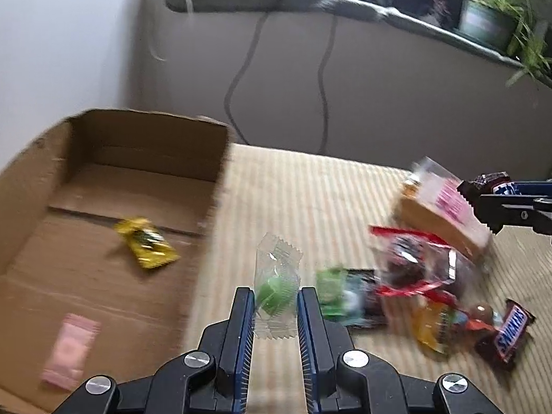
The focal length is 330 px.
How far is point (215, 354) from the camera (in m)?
0.08
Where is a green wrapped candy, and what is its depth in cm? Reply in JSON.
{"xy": [274, 292], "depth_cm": 12.0}
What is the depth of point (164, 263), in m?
0.22
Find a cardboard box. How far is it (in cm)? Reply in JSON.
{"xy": [34, 243], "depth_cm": 20.8}
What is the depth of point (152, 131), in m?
0.28
